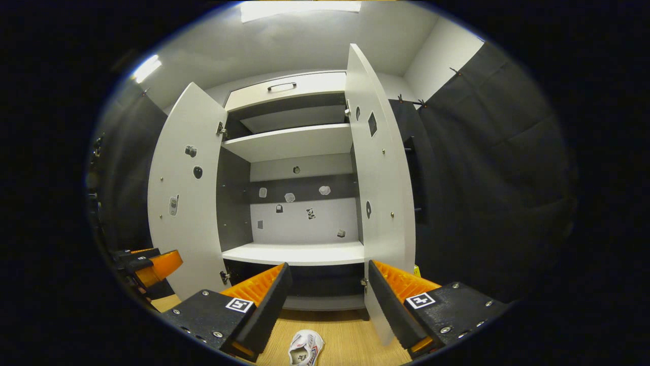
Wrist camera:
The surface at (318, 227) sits 0.70 m from the camera.
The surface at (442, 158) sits 0.84 m from the camera.
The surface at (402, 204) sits 0.18 m from the camera.
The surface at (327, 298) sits 0.44 m from the camera.
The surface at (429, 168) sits 0.87 m from the camera.
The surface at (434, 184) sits 0.85 m from the camera.
